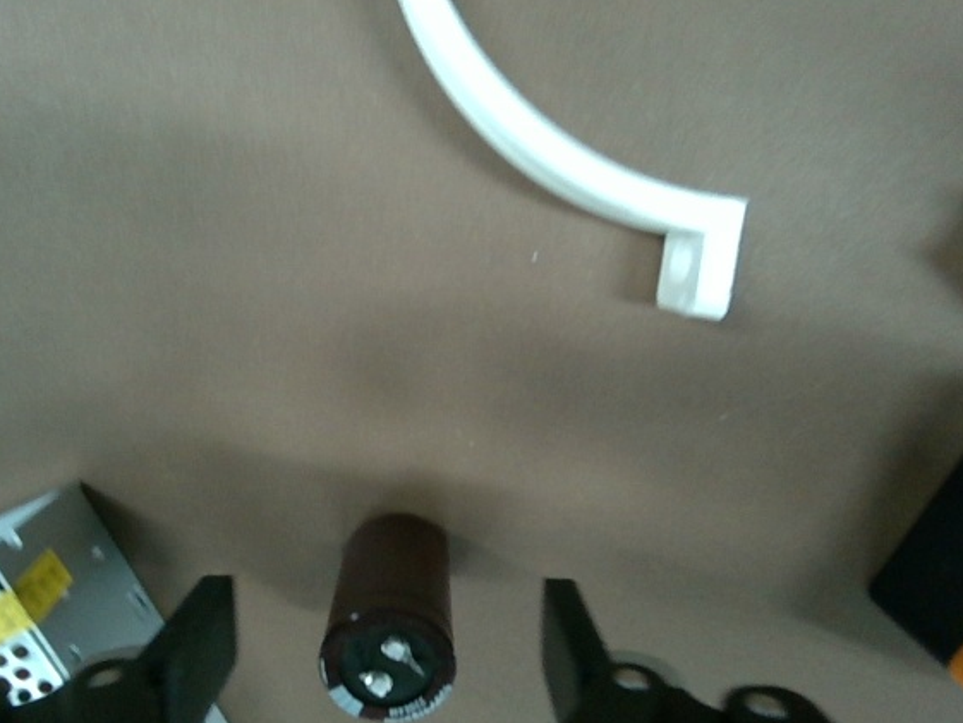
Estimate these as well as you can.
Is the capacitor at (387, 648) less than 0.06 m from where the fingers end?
Yes

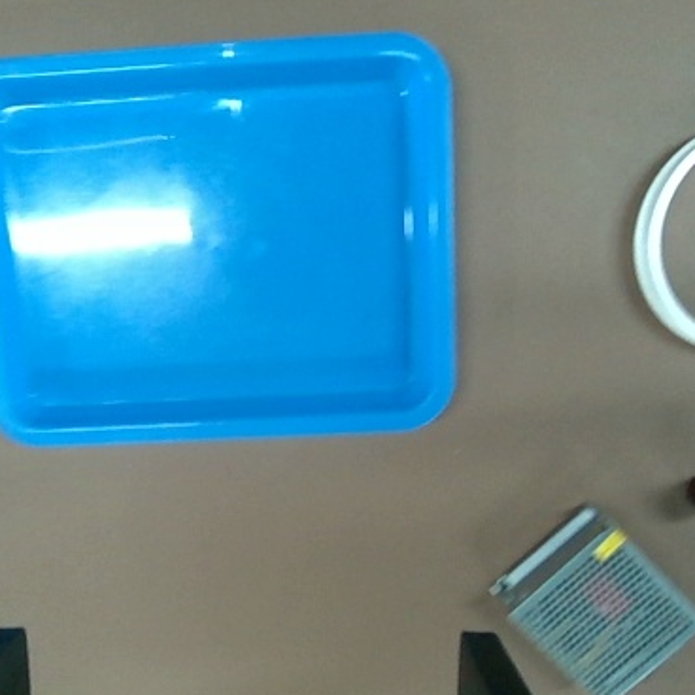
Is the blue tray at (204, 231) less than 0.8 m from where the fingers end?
Yes

